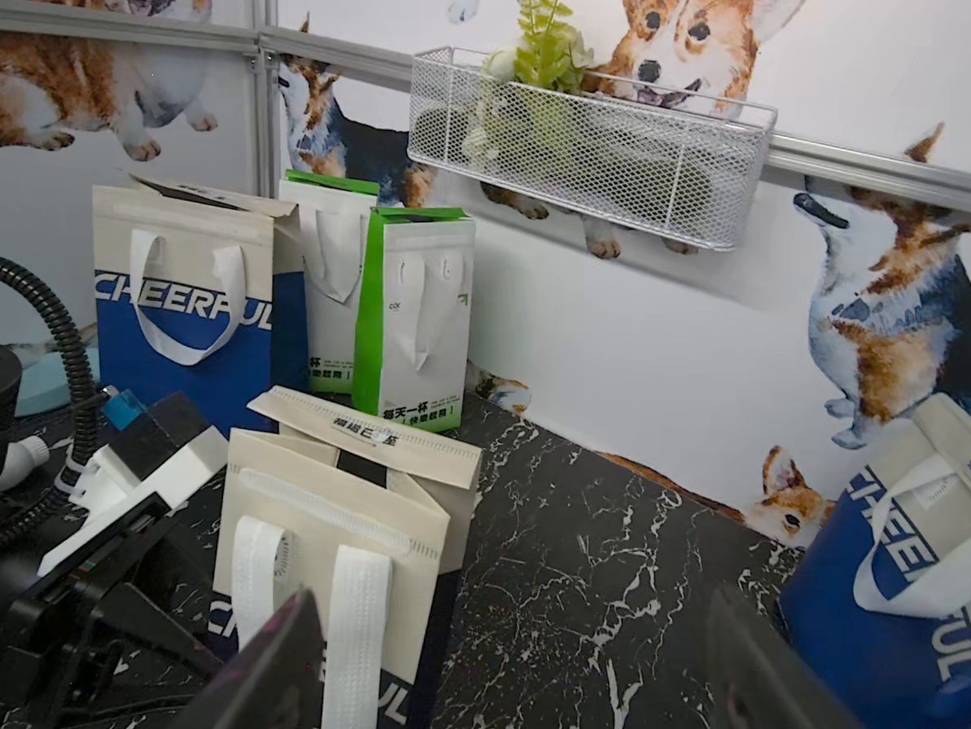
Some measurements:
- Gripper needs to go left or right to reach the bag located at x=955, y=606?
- Right.
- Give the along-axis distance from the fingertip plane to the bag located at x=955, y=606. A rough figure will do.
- Roughly 19 centimeters.
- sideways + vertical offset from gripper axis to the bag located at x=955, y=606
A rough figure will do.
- Right by 30 centimeters, down by 25 centimeters.
